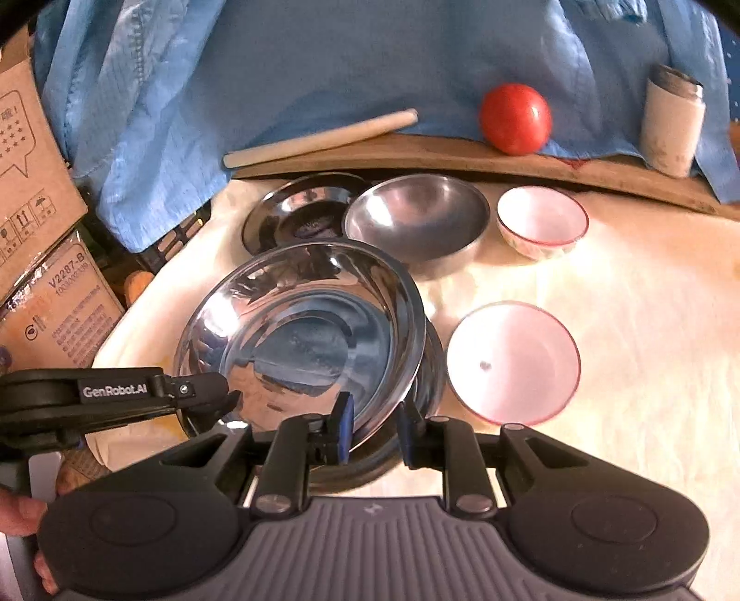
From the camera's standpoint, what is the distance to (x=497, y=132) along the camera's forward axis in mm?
261

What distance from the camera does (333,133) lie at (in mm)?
335

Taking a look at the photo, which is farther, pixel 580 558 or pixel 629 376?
pixel 629 376

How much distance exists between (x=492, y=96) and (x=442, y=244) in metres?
0.151

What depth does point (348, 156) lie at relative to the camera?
333 millimetres

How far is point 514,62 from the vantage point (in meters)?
0.237

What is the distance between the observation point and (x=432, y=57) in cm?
27.4

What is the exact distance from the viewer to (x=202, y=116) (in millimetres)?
314

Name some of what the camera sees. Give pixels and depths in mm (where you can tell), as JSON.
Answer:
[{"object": "shiny steel plate", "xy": [301, 333], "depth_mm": 217}, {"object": "dark plate", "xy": [296, 217], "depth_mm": 392}, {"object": "cardboard boxes", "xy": [33, 153]}]

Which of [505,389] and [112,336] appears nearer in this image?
[505,389]

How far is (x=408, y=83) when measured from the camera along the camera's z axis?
309 mm

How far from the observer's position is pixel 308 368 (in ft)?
0.665

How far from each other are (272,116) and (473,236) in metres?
0.284

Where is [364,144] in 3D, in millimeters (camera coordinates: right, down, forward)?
(-14, -196, 342)

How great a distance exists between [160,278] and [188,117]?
7.65 inches

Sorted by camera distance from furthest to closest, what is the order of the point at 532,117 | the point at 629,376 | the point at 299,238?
the point at 299,238
the point at 532,117
the point at 629,376

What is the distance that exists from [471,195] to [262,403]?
24.1cm

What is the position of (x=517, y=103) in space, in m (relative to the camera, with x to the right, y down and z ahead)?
(0.123, -0.191, 0.235)
